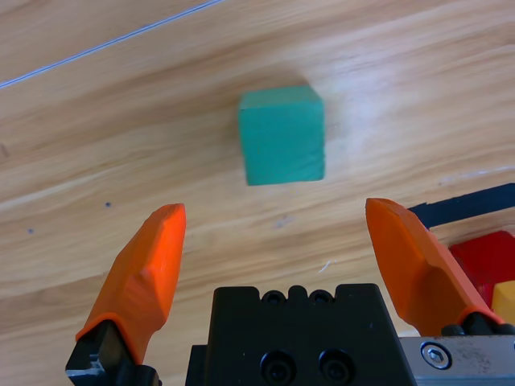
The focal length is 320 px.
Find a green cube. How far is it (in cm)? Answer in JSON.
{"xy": [282, 135], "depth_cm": 15.1}
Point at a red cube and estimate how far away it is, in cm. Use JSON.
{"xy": [487, 256], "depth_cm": 21.1}
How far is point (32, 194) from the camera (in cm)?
21.6
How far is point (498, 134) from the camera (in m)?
0.190
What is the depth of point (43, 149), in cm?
20.0
